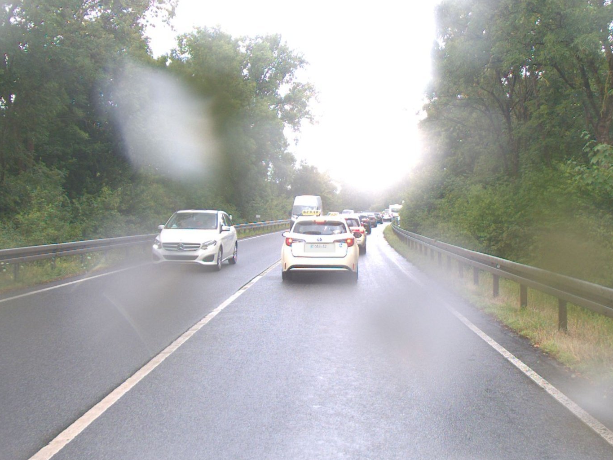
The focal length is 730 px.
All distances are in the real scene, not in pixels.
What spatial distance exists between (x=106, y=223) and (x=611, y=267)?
2196 cm

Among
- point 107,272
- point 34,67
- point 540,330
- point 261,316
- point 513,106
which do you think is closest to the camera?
point 540,330

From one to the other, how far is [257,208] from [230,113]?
1247 centimetres

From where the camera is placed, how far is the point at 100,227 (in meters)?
28.2

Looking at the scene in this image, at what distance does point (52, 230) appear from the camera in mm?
20475

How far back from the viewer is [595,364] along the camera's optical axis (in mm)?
6974

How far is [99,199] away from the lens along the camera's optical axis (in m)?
29.8

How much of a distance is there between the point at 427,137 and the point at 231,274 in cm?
2972

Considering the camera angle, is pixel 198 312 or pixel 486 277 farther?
pixel 486 277

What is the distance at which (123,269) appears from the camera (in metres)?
19.6

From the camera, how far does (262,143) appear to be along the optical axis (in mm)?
59292

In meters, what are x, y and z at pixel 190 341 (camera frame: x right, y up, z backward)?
(-1.41, -1.28, -8.93)

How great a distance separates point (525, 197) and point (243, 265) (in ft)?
27.6

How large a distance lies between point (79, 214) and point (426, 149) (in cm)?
2149

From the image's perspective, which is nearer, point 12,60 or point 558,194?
point 558,194

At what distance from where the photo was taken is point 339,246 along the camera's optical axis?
15.7 m

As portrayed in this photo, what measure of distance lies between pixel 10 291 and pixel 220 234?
694 centimetres

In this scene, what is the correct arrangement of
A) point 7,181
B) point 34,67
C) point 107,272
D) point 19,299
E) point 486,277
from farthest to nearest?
point 7,181 → point 34,67 → point 107,272 → point 486,277 → point 19,299

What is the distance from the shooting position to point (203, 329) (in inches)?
380

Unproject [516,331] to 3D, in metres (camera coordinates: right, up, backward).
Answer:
(2.79, -1.29, -9.55)

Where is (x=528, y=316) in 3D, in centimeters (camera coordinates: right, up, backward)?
(316, -118, -1022)

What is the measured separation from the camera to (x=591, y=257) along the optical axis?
14.6 metres
